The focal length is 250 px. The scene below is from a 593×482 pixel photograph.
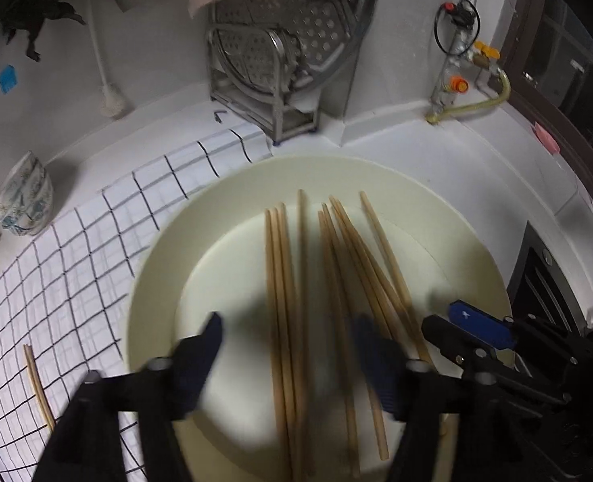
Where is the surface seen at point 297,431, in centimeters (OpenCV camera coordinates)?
(0.2, 13.5, 13.8)

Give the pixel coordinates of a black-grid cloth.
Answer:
(68, 265)

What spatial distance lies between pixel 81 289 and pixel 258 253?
211 mm

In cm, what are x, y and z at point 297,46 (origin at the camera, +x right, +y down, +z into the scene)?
(0.3, -23.2, 22.8)

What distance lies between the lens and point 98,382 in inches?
2.15

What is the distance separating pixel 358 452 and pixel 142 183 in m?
0.352

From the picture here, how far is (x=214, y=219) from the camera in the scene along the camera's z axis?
0.643 ft

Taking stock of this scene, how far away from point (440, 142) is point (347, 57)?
0.334 metres

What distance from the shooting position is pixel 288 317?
18.5cm

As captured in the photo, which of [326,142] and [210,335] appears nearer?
[210,335]

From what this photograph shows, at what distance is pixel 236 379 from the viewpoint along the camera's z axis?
0.514 feet

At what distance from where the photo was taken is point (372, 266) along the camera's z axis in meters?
0.215

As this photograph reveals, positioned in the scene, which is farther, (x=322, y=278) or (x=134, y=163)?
(x=134, y=163)

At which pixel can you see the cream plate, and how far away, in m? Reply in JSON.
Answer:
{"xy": [161, 257], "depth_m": 0.153}

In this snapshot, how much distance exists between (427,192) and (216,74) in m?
0.417

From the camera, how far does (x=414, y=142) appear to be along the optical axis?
392 millimetres

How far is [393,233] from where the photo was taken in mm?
239

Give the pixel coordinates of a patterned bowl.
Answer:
[24,197]

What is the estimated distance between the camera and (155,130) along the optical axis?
35.2 centimetres

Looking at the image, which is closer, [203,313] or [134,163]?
[203,313]

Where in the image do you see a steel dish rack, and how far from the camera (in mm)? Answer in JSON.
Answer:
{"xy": [274, 76], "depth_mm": 259}

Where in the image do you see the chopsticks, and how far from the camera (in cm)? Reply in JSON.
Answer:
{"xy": [286, 306], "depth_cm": 19.0}
